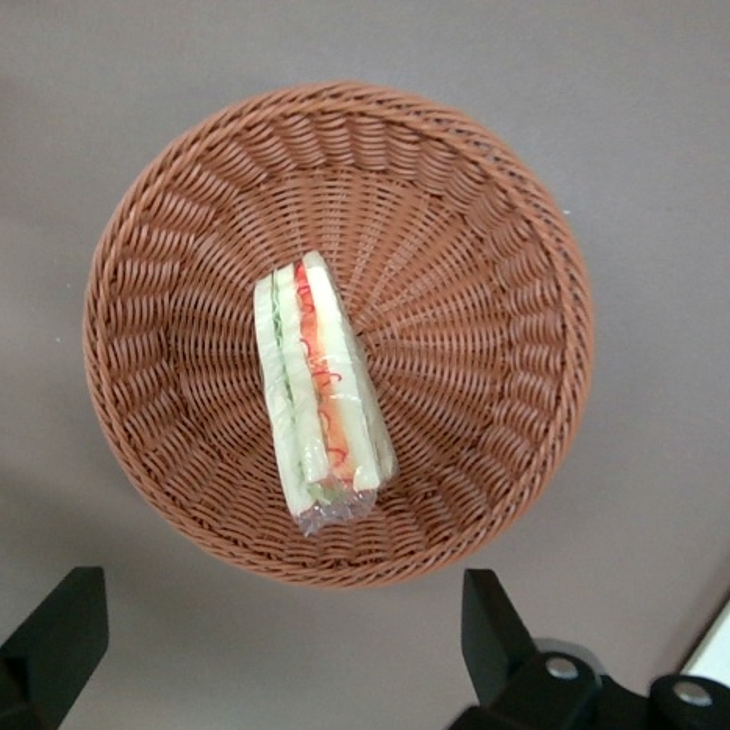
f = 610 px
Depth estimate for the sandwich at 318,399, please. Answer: 30.8 cm.
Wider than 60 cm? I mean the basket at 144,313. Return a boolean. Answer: False
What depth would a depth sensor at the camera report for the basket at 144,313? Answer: 37.6 cm.
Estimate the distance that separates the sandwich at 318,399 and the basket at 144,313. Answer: 13.8 cm.
